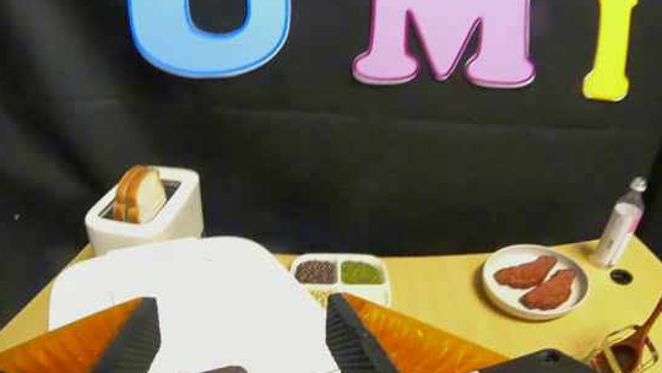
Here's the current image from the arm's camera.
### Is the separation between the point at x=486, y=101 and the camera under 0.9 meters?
Yes

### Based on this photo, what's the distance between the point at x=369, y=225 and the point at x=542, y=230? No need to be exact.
Roughly 0.42 meters

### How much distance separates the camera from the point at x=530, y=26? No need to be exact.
Roughly 0.59 meters

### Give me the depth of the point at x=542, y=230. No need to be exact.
Roughly 0.81 meters

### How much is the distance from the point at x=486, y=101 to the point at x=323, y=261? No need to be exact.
Roughly 0.42 meters

